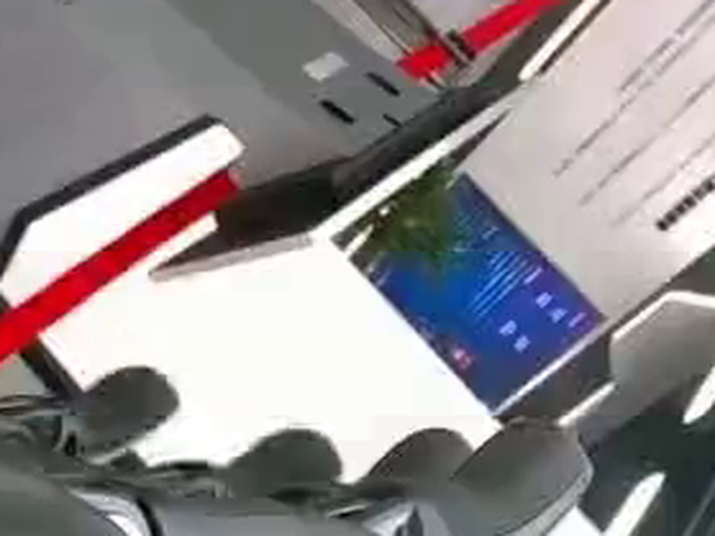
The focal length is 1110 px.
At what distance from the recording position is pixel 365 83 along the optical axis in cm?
136.3

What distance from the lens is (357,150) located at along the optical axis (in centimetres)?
129.4

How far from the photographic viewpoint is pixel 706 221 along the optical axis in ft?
21.768

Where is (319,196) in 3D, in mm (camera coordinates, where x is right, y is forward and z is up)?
(-43, 1223, 81)

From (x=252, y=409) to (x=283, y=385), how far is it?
0.139m

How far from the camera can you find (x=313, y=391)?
3.494 m

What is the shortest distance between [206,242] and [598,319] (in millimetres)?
6021

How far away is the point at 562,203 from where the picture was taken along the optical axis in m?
7.056

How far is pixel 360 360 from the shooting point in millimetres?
3640

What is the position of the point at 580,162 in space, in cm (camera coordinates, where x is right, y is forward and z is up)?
(137.5, 690.4, 66.0)

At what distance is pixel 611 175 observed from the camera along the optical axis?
6830mm

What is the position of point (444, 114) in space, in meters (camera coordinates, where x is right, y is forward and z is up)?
(0.105, 1.348, 0.189)

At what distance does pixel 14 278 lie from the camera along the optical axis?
3542 mm

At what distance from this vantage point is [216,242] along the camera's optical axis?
1321 millimetres
